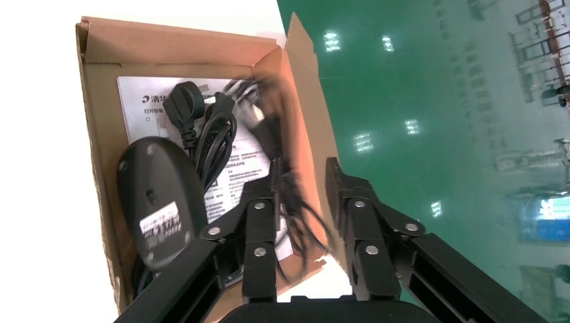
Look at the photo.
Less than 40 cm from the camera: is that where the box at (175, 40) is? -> Yes.
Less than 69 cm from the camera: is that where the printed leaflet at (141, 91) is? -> Yes.
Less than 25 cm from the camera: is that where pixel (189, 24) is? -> No.
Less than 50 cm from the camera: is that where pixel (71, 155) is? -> Yes.
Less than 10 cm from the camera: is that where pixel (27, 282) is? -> No.
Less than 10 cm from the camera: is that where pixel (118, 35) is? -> No.
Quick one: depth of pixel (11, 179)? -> Approximately 21.7 cm.
